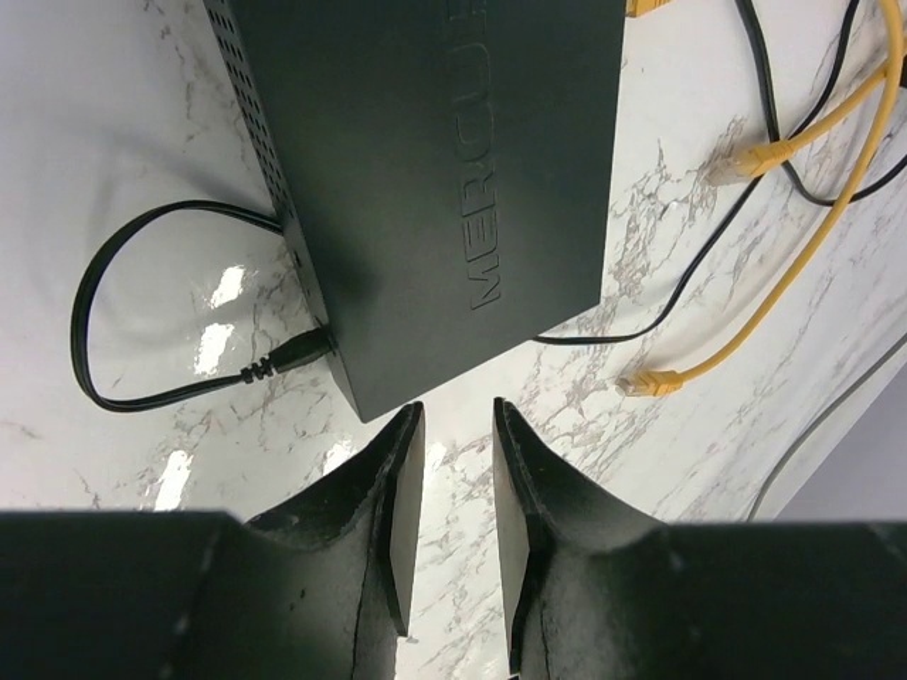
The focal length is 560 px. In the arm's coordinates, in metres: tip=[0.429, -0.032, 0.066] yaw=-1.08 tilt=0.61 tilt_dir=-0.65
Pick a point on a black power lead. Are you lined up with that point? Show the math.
Black power lead: at (301, 350)
Going straight down, the gripper lands at: (405, 356)
Offset right in the image ≈ -0.028 m
Offset up in the image ≈ 0.007 m
Image right, in the arm's axes = (cos(yaw), sin(yaw)) = (cos(-1.08), sin(-1.08)) = (0.471, -0.882)
Image up, in the arm's axes = (-sin(yaw), cos(yaw)) = (0.882, 0.471)
Move = offset right × image right + offset up × image up = -0.028 × (0.471, -0.882) + 0.007 × (0.882, 0.471) = (-0.007, 0.028) m
Target = tip + move = (0.429, -0.032) + (-0.007, 0.028) = (0.422, -0.004) m
Distance to move = √((-0.007)² + 0.028²) = 0.029 m
Lined up (within 0.02 m)? 0.029 ≥ 0.02, so no
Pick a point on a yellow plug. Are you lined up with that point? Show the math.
Yellow plug: at (649, 383)
Going straight down, the gripper lands at: (405, 356)
Offset right in the image ≈ 0.157 m
Offset up in the image ≈ -0.099 m
Image right, in the arm's axes = (cos(yaw), sin(yaw)) = (cos(-1.08), sin(-1.08)) = (0.471, -0.882)
Image up, in the arm's axes = (-sin(yaw), cos(yaw)) = (0.882, 0.471)
Move = offset right × image right + offset up × image up = 0.157 × (0.471, -0.882) + (-0.099) × (0.882, 0.471) = (-0.013, -0.185) m
Target = tip + move = (0.429, -0.032) + (-0.013, -0.185) = (0.416, -0.217) m
Distance to move = √((-0.013)² + (-0.185)²) = 0.185 m
Lined up (within 0.02 m)? 0.185 ≥ 0.02, so no
